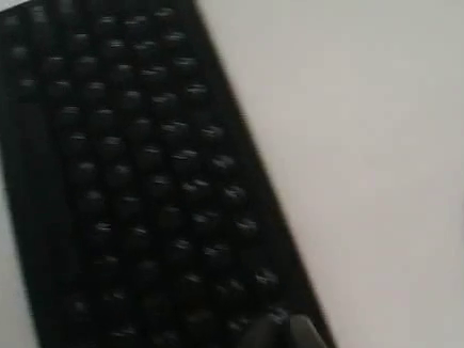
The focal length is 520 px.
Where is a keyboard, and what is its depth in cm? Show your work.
Location: (156, 244)
Opposite edges: (17, 246), (271, 186)
Apparent size = √((271 - 17)² + (246 - 186)²) = 261 px
Real size ≈ 13.9 cm
Depth = focal length × real size / apparent size = 520 × 13.9 / 261 = 27.7 cm
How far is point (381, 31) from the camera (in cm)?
32.1
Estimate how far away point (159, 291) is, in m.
0.262
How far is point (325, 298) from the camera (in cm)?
27.1
